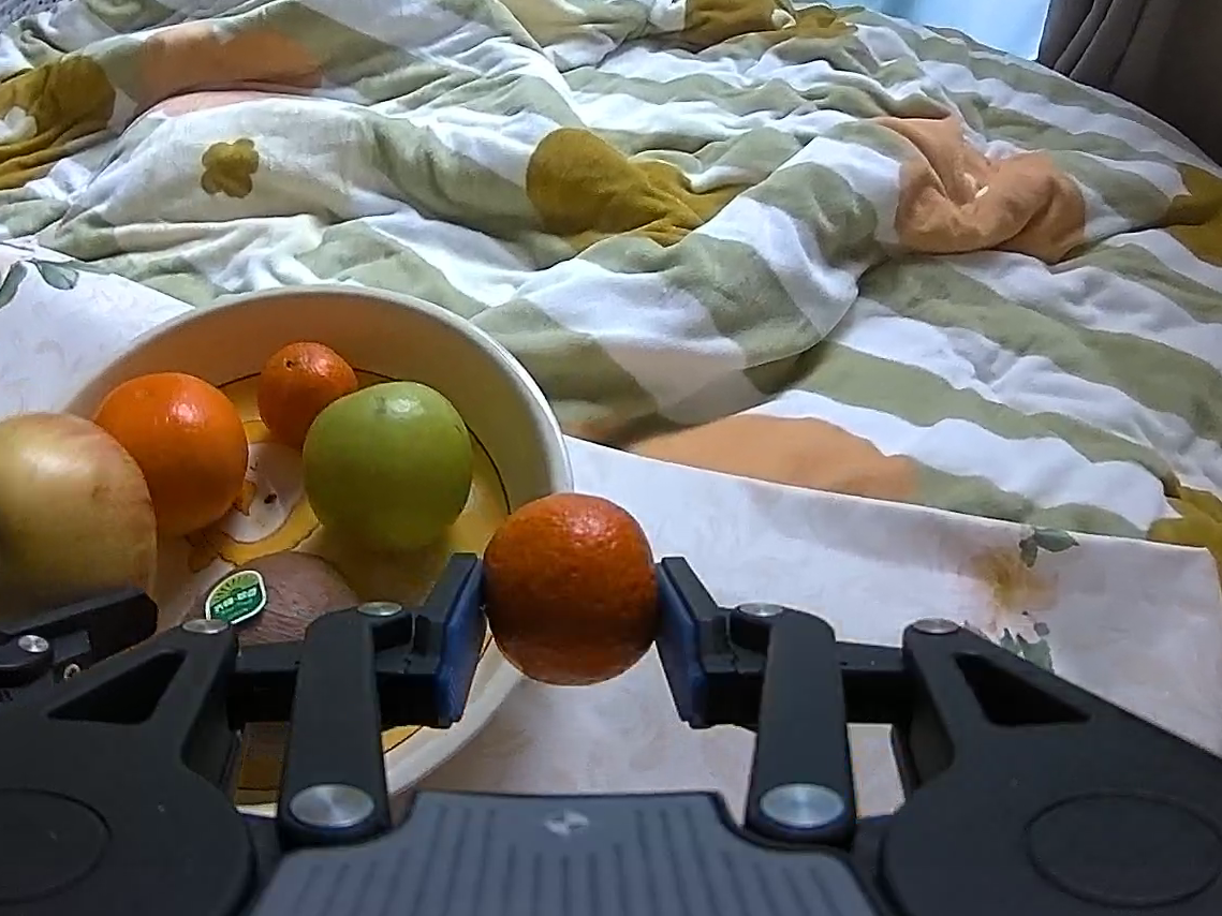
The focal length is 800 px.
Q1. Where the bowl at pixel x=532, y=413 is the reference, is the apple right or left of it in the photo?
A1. left

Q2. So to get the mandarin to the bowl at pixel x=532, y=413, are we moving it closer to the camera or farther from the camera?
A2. farther

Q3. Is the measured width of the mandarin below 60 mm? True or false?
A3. true

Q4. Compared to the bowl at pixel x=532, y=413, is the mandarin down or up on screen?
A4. down

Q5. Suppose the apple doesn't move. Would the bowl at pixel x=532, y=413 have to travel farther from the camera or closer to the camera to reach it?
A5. closer

